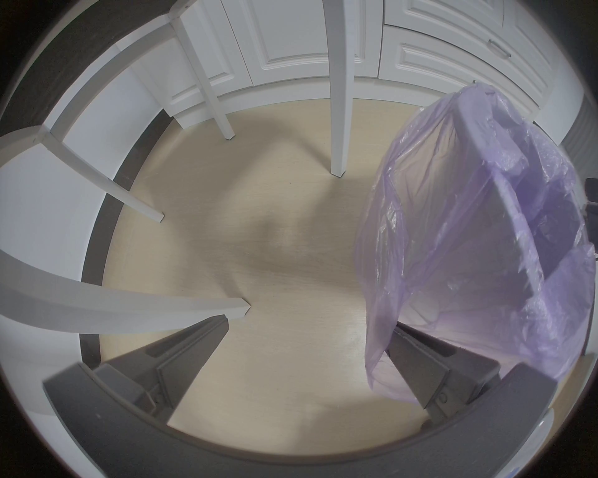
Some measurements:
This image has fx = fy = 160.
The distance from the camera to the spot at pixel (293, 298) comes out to 26.4 cm.
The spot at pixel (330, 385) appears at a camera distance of 20.7 cm.
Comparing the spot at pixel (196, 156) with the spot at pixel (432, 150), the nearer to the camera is the spot at pixel (432, 150).
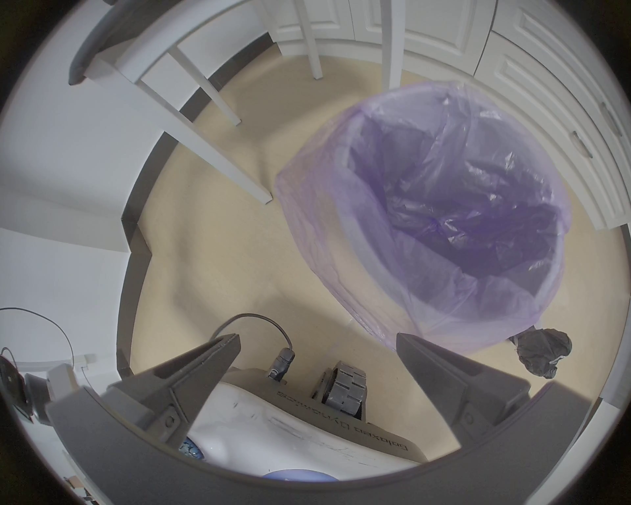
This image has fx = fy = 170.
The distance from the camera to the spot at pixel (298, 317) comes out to 35.9 cm.
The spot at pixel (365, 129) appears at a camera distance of 12.5 cm.
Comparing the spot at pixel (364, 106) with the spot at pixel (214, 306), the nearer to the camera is the spot at pixel (364, 106).
